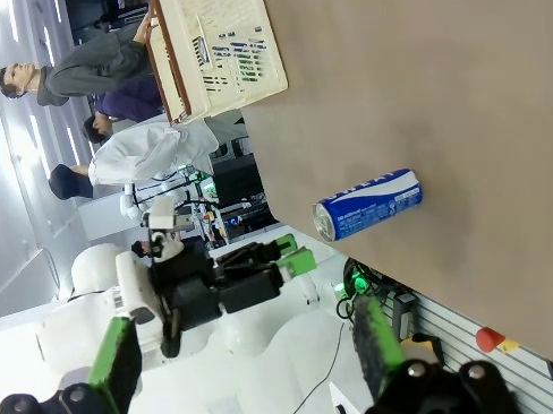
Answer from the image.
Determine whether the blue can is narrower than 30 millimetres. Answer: No
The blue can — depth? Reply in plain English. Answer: 464 millimetres, roughly.
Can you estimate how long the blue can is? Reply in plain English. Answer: 140 millimetres, roughly.
